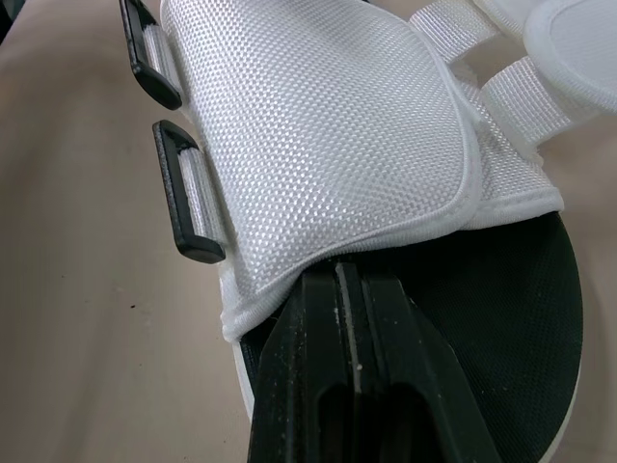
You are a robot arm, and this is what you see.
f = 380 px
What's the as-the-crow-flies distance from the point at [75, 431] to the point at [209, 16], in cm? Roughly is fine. around 15 cm
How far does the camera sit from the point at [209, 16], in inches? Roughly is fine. around 4 in
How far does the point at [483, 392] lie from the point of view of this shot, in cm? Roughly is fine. around 9 cm
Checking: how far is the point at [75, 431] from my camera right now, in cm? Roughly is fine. around 14 cm
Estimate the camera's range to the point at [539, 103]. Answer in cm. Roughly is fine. around 12 cm
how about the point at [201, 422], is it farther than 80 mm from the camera yes
